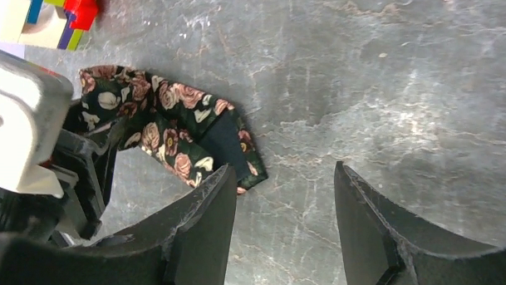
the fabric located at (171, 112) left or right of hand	Left
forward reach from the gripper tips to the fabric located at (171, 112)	11.8 cm
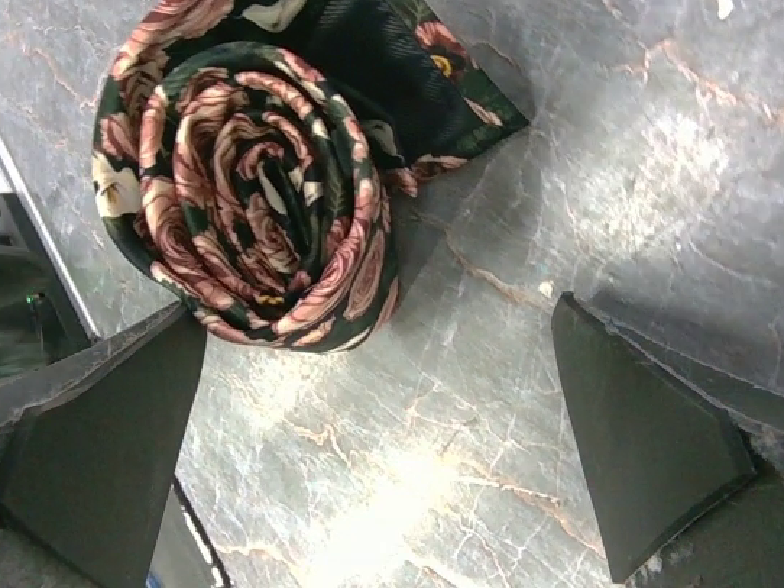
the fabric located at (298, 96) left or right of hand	Left
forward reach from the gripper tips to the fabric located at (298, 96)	3.8 cm
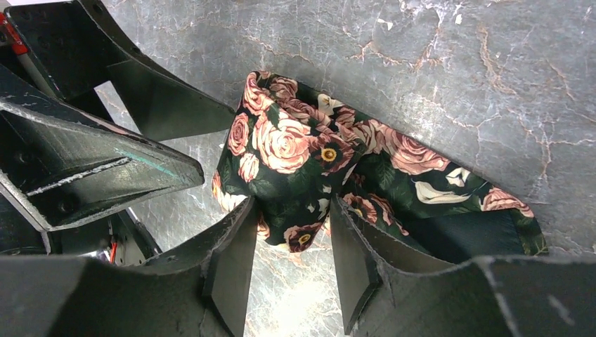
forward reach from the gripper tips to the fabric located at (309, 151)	0.8 cm
